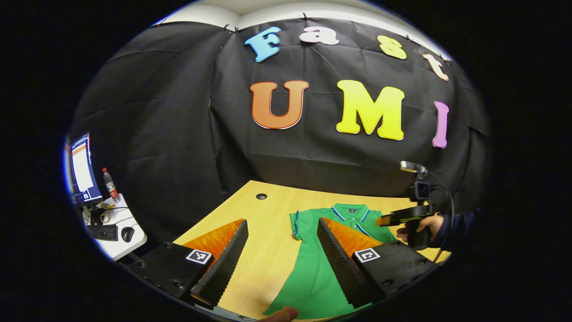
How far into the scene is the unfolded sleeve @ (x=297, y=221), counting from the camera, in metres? 0.478 m
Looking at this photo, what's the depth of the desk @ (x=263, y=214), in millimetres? 518 mm
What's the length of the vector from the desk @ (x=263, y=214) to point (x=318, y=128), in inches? 19.2 in
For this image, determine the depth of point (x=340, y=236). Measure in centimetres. 10.2 cm
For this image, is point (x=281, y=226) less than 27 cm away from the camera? no
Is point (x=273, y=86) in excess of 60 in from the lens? no
